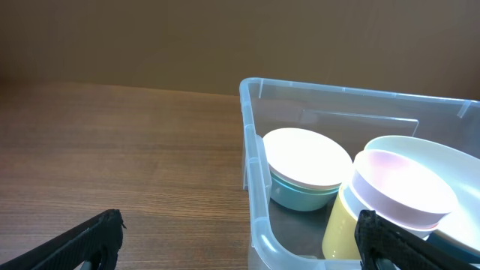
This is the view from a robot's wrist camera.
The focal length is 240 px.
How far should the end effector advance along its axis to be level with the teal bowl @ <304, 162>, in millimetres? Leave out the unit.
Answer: 182
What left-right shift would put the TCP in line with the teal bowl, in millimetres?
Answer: right by 78
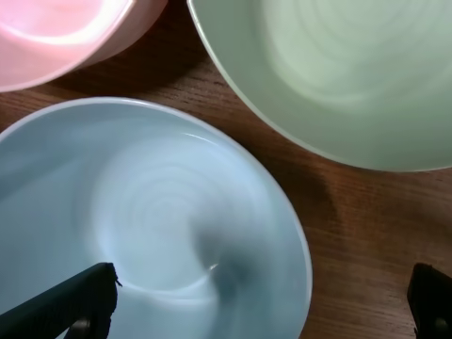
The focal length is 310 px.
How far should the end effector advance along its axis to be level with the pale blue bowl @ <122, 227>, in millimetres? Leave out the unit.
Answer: 51
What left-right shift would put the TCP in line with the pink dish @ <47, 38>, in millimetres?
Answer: left by 90
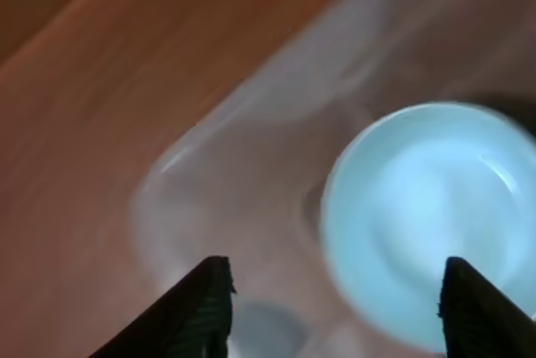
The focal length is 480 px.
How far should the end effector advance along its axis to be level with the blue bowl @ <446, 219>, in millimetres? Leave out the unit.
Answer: 144
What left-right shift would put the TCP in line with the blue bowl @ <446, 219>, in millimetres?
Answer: right by 60
